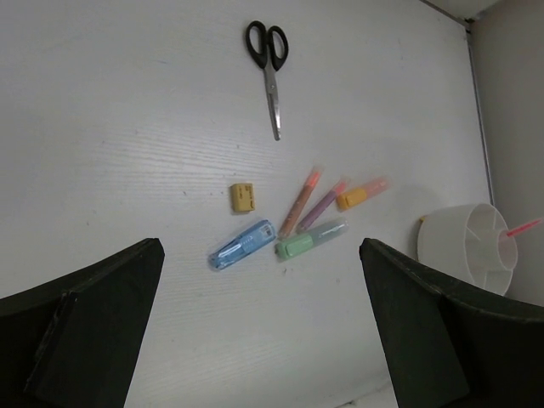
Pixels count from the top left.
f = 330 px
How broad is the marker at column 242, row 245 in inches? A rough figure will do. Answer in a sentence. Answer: I'd say 1 in.
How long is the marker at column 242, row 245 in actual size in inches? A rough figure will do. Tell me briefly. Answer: close to 3 in
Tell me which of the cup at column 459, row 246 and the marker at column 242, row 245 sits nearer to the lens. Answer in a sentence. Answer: That would be the marker.
